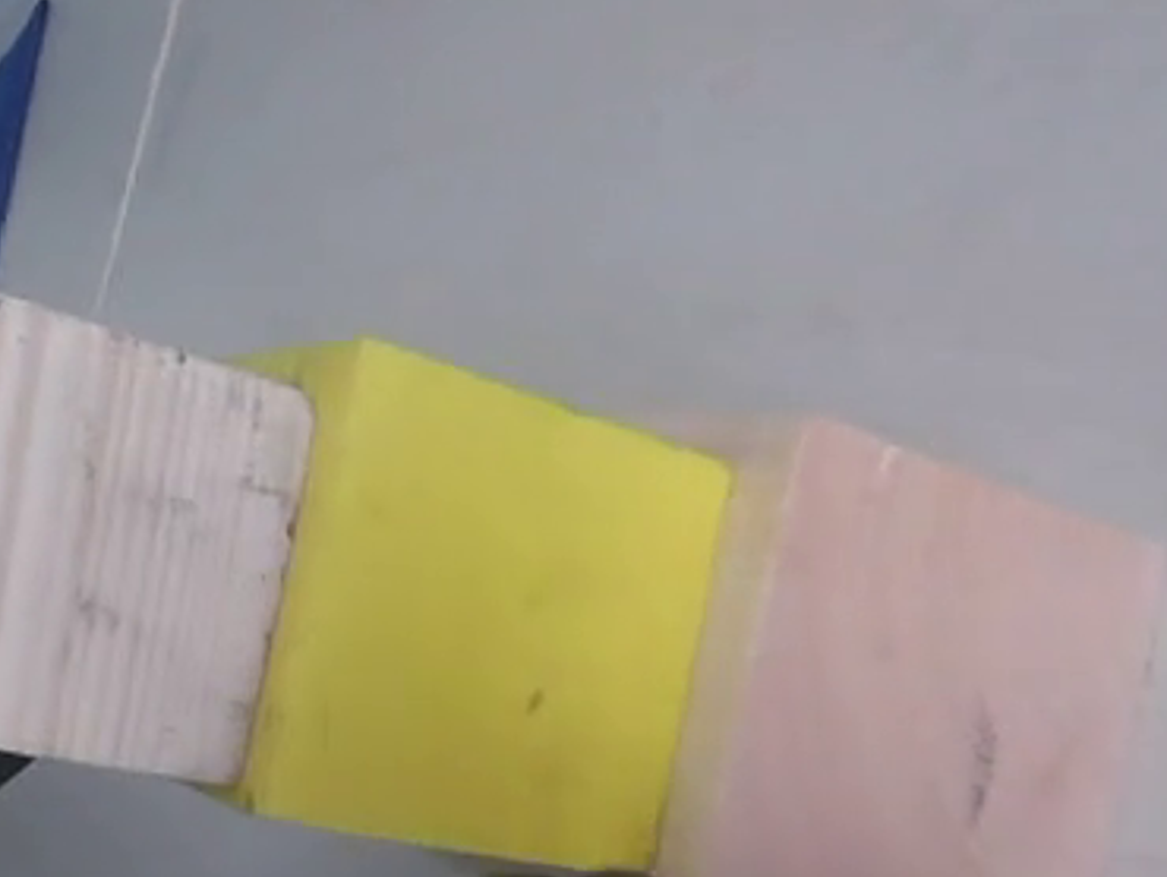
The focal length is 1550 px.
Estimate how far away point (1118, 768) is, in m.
0.25
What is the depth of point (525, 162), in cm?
46.7
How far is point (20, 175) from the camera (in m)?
1.07
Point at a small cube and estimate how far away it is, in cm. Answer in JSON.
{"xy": [922, 667], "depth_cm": 22.2}
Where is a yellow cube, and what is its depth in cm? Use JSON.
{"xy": [496, 594], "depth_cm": 19.6}
